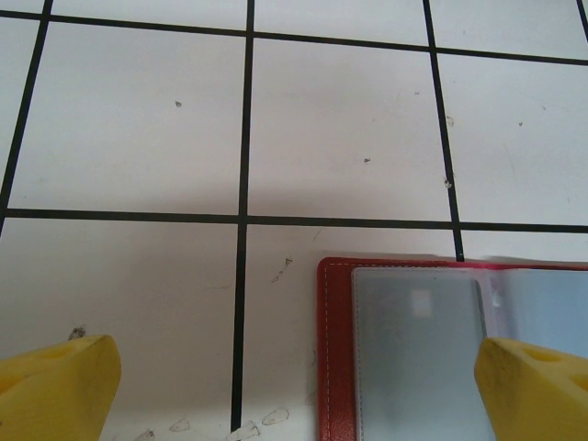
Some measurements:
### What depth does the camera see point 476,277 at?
16.3 cm

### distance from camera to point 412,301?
15.5 cm

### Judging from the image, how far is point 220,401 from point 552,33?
26.5 cm

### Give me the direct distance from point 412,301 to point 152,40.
17.6 cm

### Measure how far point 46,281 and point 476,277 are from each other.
18.2 cm

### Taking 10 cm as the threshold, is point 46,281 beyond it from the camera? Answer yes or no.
yes

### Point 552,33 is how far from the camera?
21.1 cm

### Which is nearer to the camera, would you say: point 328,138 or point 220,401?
point 220,401

